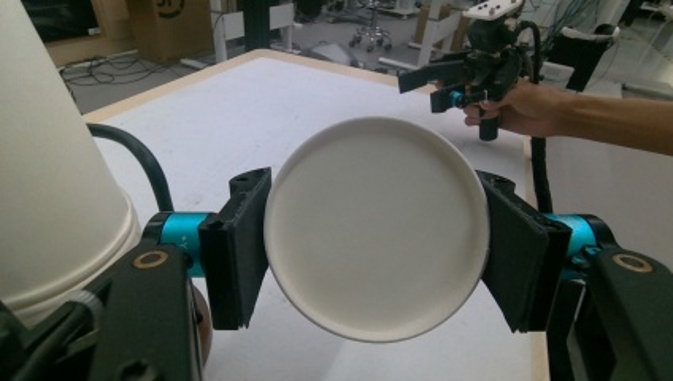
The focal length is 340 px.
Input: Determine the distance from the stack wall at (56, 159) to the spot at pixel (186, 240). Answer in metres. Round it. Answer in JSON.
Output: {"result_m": 0.07}
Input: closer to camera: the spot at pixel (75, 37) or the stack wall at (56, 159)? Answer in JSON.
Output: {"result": "stack wall at (56, 159)"}
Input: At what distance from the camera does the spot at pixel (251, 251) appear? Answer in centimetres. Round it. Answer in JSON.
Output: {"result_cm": 8}
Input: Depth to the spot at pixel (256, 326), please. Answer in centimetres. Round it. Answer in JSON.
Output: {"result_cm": 23}
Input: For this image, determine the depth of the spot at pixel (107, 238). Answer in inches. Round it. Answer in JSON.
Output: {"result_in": 5}
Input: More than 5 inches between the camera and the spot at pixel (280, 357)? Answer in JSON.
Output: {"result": true}
